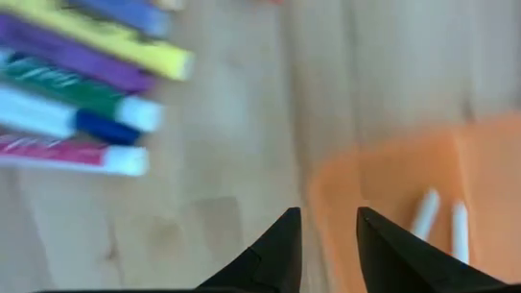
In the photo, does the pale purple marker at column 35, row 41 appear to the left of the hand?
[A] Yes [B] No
[A]
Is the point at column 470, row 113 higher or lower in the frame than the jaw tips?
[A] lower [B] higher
[B]
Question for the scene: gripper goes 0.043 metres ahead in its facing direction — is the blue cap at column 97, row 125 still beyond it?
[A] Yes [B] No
[A]
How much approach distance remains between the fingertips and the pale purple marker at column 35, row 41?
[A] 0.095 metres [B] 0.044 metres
[A]
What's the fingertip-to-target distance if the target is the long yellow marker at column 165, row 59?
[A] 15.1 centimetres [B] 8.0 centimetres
[A]
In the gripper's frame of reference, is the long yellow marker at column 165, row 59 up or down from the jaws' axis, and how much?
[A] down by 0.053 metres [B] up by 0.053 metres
[B]
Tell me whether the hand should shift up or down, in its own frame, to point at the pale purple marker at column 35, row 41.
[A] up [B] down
[A]
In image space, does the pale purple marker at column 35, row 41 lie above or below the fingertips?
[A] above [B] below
[A]
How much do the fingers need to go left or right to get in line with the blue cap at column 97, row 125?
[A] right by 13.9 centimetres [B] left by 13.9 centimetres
[B]
